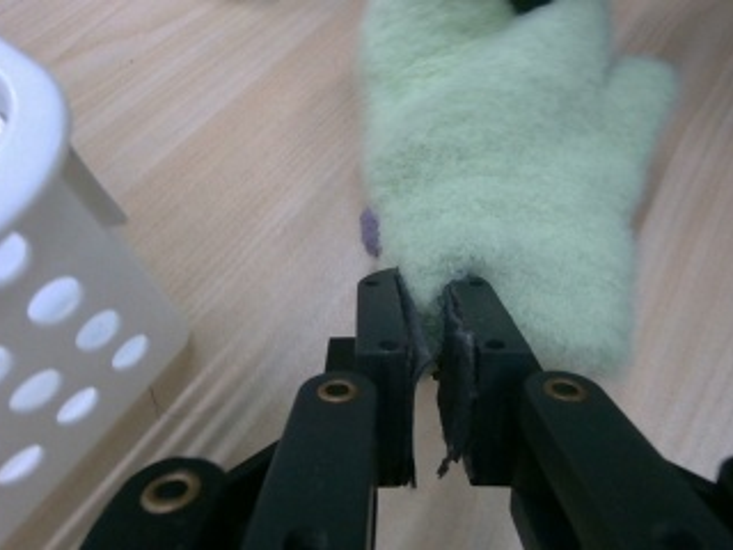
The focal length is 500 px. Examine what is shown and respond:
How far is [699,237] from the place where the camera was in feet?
0.488

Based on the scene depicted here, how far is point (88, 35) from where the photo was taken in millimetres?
198

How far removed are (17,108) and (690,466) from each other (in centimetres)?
15.3

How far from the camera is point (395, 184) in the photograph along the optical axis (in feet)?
0.335

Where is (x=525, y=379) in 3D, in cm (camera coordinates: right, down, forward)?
(2.2, 1.4, 6.8)

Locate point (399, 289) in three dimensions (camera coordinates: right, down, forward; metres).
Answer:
(0.006, 0.003, 0.089)

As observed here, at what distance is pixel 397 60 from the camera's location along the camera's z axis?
0.128m

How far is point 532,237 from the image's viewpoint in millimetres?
93

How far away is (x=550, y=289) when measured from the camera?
0.293 feet

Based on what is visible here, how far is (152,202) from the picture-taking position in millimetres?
160

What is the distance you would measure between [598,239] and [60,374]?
0.351 ft

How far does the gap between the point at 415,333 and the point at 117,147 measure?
0.448 feet

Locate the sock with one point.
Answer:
(502, 173)

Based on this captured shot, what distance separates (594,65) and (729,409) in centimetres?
10.0

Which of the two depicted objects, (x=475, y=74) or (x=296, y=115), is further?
(x=296, y=115)

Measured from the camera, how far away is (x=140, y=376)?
122 millimetres

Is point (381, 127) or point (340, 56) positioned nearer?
point (381, 127)

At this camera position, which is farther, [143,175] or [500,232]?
[143,175]
